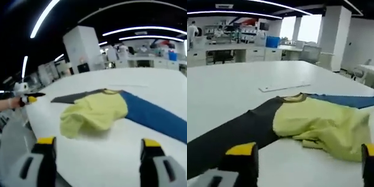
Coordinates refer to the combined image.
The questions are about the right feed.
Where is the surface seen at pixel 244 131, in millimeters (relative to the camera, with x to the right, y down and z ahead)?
(-99, 99, 325)

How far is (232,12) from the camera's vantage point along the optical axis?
17.343 ft

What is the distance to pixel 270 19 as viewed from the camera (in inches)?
244.61

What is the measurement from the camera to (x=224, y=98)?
0.48 meters

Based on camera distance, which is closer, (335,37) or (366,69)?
(366,69)

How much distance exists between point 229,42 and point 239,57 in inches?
37.10

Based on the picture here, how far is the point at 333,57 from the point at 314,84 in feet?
12.95

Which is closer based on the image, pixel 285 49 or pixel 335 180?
pixel 335 180

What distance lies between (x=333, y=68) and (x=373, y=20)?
107.57 inches

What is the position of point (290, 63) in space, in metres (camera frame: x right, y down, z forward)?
(0.086, -0.279, 1.178)

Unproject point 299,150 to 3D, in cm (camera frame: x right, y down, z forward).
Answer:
(3.9, 13.6, 27.8)

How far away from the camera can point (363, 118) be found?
0.944ft

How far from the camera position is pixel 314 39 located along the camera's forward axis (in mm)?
5425

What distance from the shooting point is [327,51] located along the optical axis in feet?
13.82

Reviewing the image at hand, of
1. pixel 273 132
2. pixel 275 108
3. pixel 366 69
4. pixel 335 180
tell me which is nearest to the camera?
pixel 335 180

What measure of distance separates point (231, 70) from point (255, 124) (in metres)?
0.62

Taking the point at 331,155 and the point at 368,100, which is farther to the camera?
the point at 368,100

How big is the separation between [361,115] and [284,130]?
0.22 meters

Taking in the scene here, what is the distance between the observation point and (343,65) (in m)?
4.96

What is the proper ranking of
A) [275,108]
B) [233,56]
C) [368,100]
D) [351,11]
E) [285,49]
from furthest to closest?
1. [351,11]
2. [233,56]
3. [285,49]
4. [368,100]
5. [275,108]

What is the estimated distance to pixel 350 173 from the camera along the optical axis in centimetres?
20.4

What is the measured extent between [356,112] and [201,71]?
0.93 meters

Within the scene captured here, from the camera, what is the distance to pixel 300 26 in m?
5.69
